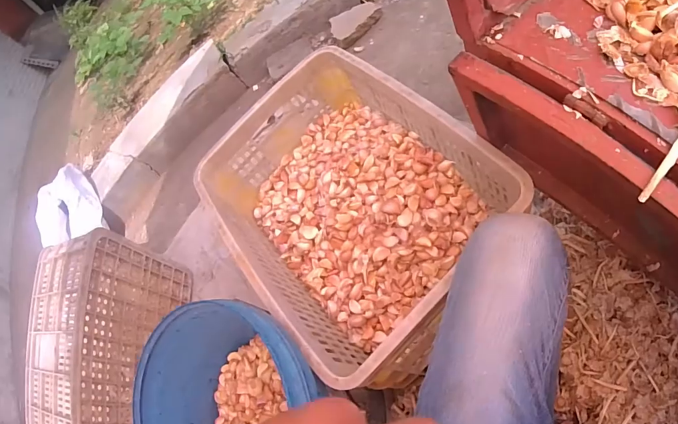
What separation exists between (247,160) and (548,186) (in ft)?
1.956

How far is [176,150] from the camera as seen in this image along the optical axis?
1.344m

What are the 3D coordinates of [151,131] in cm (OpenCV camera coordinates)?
(-67.0, -29.7, 131.1)

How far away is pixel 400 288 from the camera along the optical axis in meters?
0.665

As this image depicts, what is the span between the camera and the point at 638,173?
0.280 metres

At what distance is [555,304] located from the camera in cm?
35.0

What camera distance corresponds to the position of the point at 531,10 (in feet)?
1.290

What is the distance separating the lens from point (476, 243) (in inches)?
15.35

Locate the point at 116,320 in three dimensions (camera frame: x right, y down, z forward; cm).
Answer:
(-55.1, 21.0, 85.4)

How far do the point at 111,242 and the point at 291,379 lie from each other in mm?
674

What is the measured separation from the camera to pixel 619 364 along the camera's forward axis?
19.47 inches

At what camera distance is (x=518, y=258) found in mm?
356

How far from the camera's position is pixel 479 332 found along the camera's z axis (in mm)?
343

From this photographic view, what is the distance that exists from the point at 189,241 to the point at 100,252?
33.3 cm

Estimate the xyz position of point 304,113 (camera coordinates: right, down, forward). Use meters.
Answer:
(-0.084, -0.215, 0.889)
